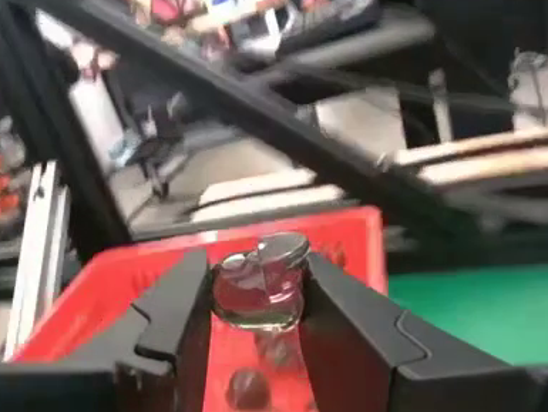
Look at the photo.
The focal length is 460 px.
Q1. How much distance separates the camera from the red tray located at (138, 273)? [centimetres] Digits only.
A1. 24

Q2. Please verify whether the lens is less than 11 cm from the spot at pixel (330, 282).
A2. Yes

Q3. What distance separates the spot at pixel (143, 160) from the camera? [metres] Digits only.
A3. 2.47

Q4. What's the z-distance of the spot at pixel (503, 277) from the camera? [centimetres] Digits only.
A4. 24

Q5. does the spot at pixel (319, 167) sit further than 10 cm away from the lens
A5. Yes

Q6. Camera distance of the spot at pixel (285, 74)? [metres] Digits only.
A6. 0.61

